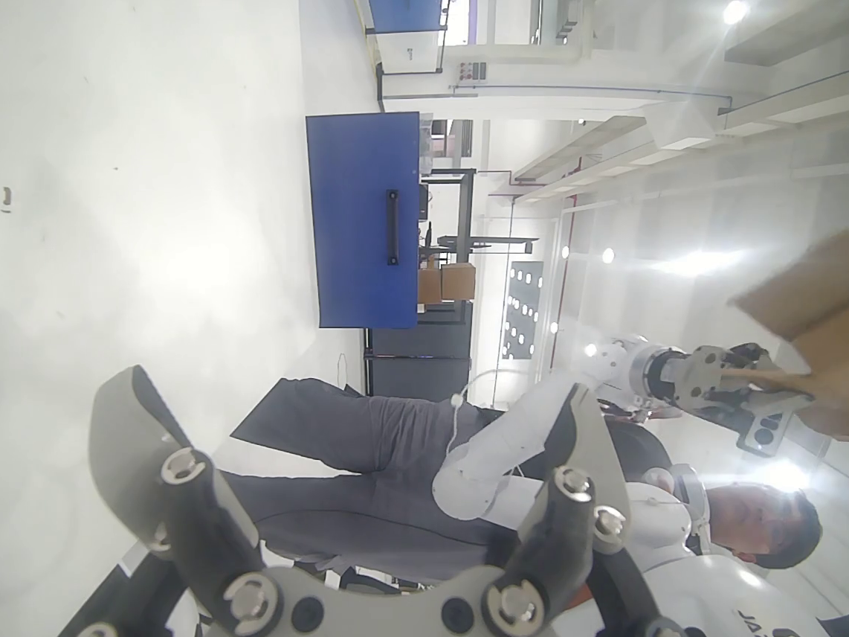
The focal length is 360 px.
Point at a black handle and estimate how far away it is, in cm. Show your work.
Pixel: (392, 193)
Endpoints: (392, 189), (392, 265)
Apparent size = 265 − 189 = 76 px
Real size ≈ 13.8 cm
Depth = focal length × real size / apparent size = 360 × 13.8 / 76 = 65.4 cm
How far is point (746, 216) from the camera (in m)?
3.783
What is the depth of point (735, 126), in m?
3.570
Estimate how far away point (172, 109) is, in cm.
25.8
